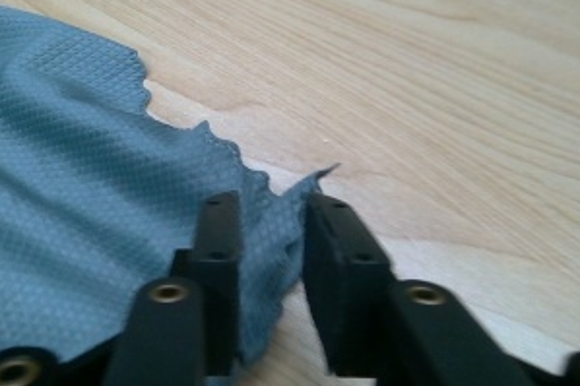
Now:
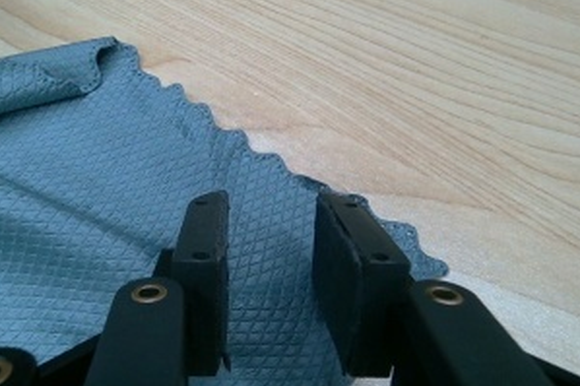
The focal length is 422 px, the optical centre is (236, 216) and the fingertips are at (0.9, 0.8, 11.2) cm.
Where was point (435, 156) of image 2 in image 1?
[487, 207]
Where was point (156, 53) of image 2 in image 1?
[233, 96]
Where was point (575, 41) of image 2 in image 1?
out of view
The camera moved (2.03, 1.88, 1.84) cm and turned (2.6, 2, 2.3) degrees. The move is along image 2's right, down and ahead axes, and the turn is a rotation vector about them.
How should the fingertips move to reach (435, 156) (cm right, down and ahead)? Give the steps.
In image 1: (487, 207)
Lens distortion: small
With the camera's turn undone = (487, 207) rotated by (-2.6, -2, -2.3) degrees = (467, 217)
Disparity in y = 217 − 156 = 61 px
Pixels from centre = 217 − 216 = 1 px
Depth = (focal length × move down − pixels from centre × move ahead) / disparity = (422 × 1.88 − 1 × 1.84) / 61 = (793.36 − 1.84) / 61 = 791.52 / 61 = 13.0 cm
Right of the camera = (x − centre x) × depth / focal length = (435 − 236) × 13.0 / 422 = 6.1 cm
Down from the camera = (y − centre y) × depth / focal length = (156 − 216) × 13.0 / 422 = -1.8 cm
From the fingertips = (right, down, depth) − fingertips = (6.1, -1.8, 13.0) − (0.9, 0.8, 11.2) = (5.2, -2.6, 1.8) cm
Between the fingers? no
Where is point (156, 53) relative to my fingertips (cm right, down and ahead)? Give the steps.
In image 1: (233, 96)
Lens distortion: small
With the camera's turn undone = (233, 96) rotated by (-2.6, -2, -2.3) degrees = (214, 117)
Disparity in y = 117 − 53 = 64 px
Pixels from centre = 117 − 216 = -99 px
Depth = (focal length × move down − pixels from centre × move ahead) / disparity = (422 × 1.88 − (-99) × 1.84) / 64 = (793.36 − (-182.16)) / 64 = 975.52 / 64 = 15.2 cm
Right of the camera = (x − centre x) × depth / focal length = (156 − 236) × 15.2 / 422 = -2.9 cm
Down from the camera = (y − centre y) × depth / focal length = (53 − 216) × 15.2 / 422 = -5.9 cm
From the fingertips = (right, down, depth) − fingertips = (-2.9, -5.9, 15.2) − (0.9, 0.8, 11.2) = (-3.8, -6.7, 4.0) cm
Between the fingers? no
